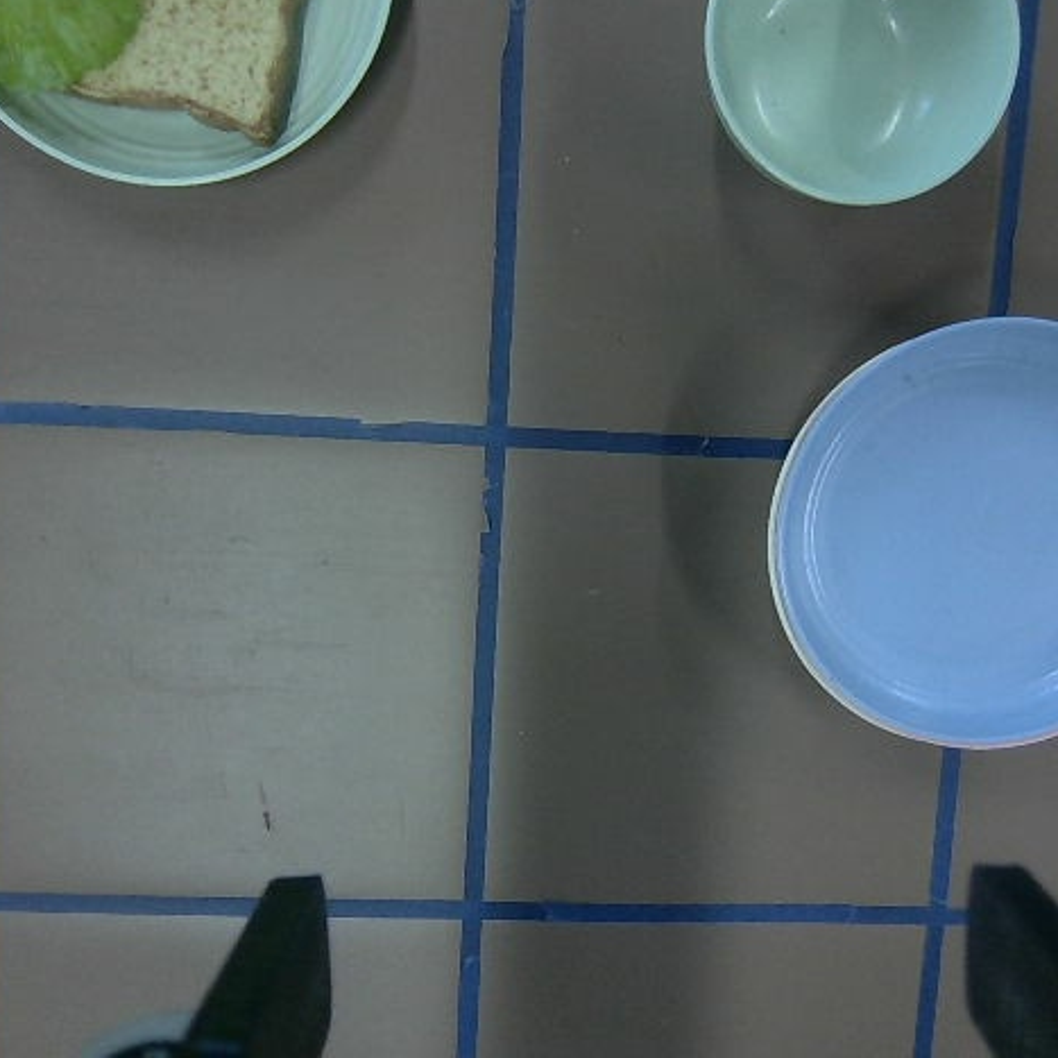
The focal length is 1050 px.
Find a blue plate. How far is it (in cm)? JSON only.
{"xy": [993, 513], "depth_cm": 51.9}
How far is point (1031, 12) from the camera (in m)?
0.503
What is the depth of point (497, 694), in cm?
52.4
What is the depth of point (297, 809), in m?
0.524
